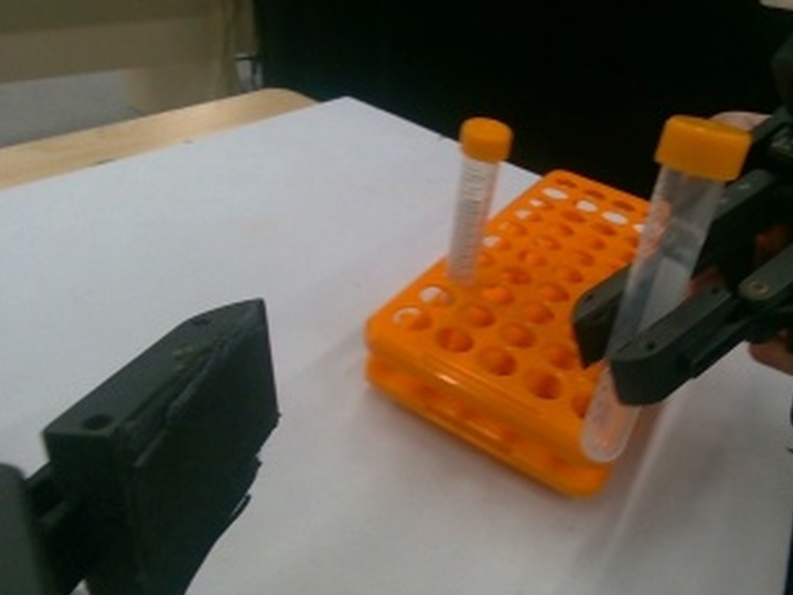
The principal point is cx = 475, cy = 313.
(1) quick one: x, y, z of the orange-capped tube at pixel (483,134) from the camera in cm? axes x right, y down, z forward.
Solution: (0.4, -7.6, 23.9)
